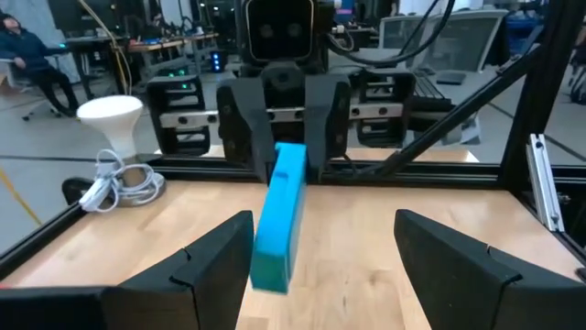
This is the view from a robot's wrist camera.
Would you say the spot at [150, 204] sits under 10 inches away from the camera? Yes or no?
No

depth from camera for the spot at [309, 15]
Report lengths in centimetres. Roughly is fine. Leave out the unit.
21

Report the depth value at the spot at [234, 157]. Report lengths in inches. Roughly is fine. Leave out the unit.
9

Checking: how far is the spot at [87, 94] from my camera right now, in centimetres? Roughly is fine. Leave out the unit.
384

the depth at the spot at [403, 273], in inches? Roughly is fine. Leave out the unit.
14

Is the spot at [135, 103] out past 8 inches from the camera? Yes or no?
Yes

